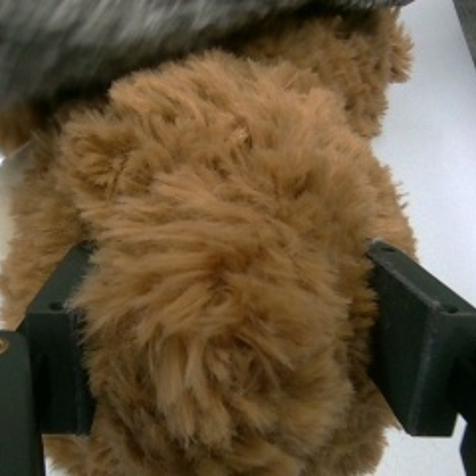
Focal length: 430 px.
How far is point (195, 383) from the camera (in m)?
0.067
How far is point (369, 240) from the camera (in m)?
0.088
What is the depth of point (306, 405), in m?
0.071
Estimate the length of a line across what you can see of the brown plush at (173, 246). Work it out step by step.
True size: about 9.6 cm
Edges: (0, 251), (412, 240)
Size in the image = sqrt((412 - 0)^2 + (251 - 240)^2) = 412 px
